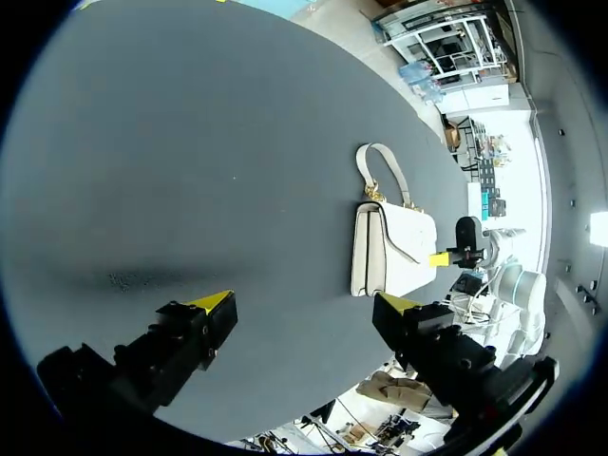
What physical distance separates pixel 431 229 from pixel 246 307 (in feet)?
1.148

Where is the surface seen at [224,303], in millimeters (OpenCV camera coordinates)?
(-41, 41, 94)

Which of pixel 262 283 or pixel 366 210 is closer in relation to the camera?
pixel 262 283

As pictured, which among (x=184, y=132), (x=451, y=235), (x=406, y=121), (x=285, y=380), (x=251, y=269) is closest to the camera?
(x=184, y=132)

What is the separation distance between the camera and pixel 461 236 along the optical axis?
35.6 centimetres

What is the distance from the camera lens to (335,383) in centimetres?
29.0

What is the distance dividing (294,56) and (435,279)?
73.6 centimetres

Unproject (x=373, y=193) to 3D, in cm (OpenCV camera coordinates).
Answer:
(10.8, -5.1, 29.6)

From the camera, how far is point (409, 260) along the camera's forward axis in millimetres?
272

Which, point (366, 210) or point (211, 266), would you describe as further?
point (366, 210)

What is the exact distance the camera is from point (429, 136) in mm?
526

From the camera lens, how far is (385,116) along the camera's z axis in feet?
1.125

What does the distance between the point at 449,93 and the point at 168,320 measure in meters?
4.918

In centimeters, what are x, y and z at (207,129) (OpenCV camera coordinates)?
(-9.2, -9.2, 16.1)

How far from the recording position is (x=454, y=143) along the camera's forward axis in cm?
357.6

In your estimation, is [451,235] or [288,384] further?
[451,235]

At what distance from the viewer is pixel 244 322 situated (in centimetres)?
19.1

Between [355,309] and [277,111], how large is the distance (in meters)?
0.306

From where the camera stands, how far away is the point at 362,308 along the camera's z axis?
1.023 feet

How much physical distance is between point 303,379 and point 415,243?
277mm

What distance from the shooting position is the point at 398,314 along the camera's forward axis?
8.1 centimetres

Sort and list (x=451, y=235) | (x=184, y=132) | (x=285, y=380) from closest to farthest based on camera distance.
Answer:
(x=184, y=132) → (x=285, y=380) → (x=451, y=235)

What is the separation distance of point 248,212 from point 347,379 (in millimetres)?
370
